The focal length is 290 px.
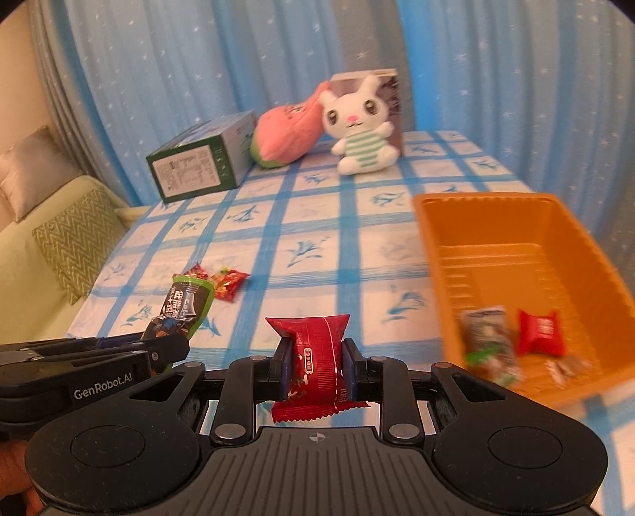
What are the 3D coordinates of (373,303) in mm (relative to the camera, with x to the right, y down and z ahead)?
(62, 31, 321)

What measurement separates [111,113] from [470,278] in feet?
4.828

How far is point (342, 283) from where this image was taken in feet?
1.154

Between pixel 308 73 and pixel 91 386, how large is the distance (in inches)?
36.03

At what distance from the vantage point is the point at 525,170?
0.669 m

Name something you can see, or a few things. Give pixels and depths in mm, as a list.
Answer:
- red foil packet (318, 349): 131 mm
- orange plastic bin (516, 222): 325 mm

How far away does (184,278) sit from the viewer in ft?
0.711

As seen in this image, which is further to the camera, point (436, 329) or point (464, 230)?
point (464, 230)

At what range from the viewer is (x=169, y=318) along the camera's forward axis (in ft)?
0.648

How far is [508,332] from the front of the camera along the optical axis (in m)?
0.231

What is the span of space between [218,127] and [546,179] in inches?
35.87

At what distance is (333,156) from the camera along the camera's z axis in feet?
2.144

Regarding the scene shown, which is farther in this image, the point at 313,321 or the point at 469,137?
the point at 469,137

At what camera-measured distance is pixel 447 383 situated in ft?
0.249

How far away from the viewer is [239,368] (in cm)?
8.9

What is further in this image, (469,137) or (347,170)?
(469,137)

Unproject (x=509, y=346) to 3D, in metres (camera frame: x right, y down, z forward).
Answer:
(0.173, 0.064, 0.221)

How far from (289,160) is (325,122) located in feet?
0.465
